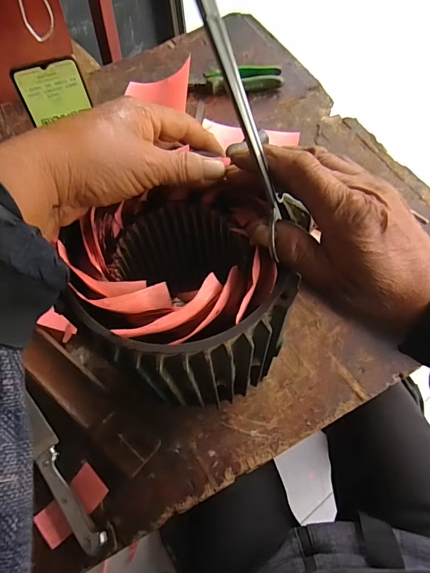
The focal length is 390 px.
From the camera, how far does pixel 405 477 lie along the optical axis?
1.553 ft

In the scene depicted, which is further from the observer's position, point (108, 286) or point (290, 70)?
point (290, 70)

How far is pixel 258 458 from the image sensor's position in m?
0.426

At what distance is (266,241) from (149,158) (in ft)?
0.301

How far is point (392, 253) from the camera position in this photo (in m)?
0.228

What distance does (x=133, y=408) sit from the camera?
17.48 inches

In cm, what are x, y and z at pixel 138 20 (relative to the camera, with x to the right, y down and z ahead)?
(-24.6, -85.7, 124.2)

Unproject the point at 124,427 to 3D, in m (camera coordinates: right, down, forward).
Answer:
(-0.102, 0.159, 0.437)

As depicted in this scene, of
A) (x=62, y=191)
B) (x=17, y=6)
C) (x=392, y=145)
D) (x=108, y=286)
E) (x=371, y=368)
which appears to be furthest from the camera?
(x=392, y=145)

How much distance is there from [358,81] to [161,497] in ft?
8.298

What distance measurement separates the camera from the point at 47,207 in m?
0.223

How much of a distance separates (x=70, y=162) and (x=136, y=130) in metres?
0.057

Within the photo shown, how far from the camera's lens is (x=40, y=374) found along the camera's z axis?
0.456m

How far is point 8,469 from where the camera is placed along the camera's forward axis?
0.612ft

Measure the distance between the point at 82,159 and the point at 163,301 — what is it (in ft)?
0.327

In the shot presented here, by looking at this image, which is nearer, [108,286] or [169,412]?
[108,286]

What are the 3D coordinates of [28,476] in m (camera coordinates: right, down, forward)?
(-0.094, 0.096, 0.195)

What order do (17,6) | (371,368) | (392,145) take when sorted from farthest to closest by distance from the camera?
(392,145) → (17,6) → (371,368)

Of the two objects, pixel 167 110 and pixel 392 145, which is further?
pixel 392 145

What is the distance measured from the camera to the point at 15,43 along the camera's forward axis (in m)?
0.684

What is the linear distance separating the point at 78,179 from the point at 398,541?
482mm

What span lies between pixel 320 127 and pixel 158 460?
553mm

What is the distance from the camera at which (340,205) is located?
0.734ft
